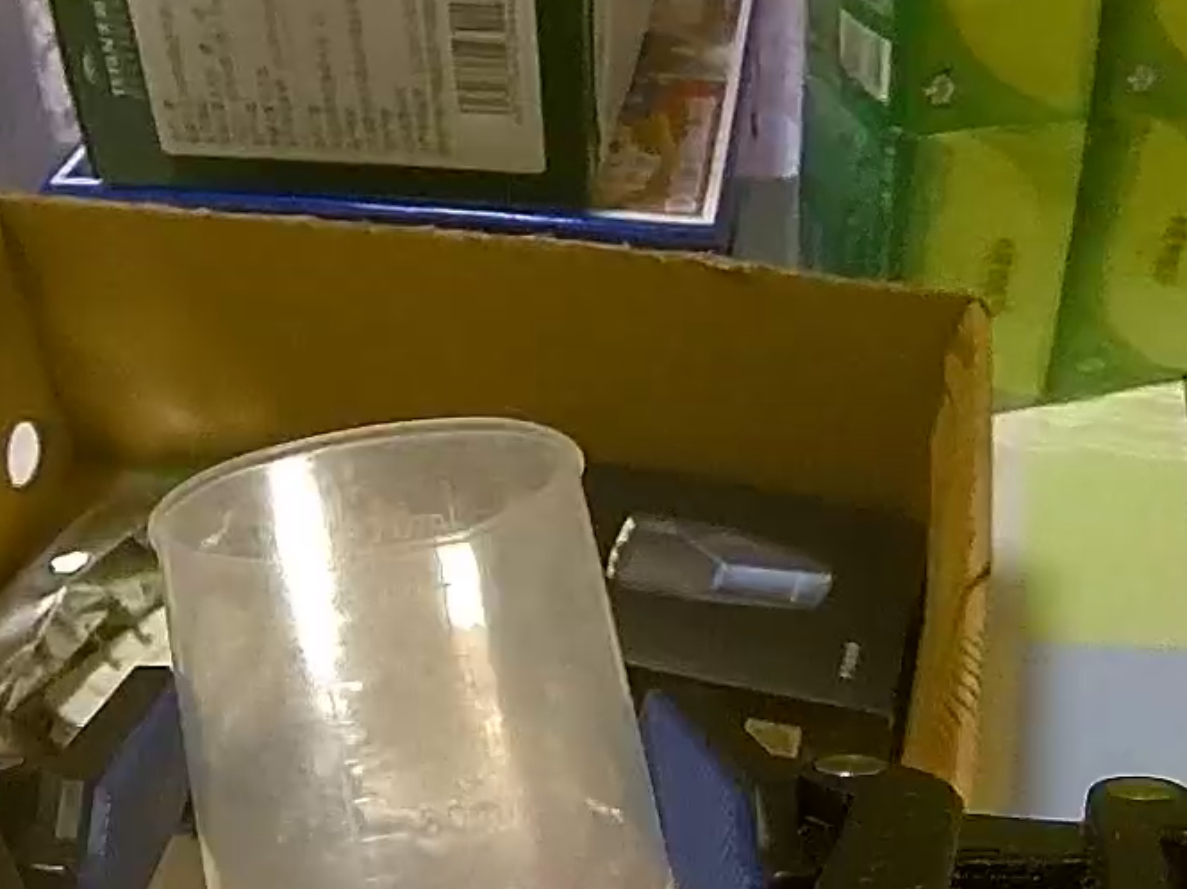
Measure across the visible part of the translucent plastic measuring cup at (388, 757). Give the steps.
True size ≈ 4.6 cm
Edge pixels: (192, 795), (634, 710)
Size in the image = √((634 − 192)² + (795 − 710)²) = 450 px
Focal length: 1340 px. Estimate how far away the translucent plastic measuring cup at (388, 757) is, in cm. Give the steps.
Distance = focal length × true size / size in the image = 1340 × 4.6 / 450 = 13.7 cm
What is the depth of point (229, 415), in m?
0.49
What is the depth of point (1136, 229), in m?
0.46
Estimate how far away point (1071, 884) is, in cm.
8.1
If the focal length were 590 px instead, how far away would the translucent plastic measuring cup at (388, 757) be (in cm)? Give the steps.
Distance = focal length × true size / size in the image = 590 × 4.6 / 450 = 6.0 cm
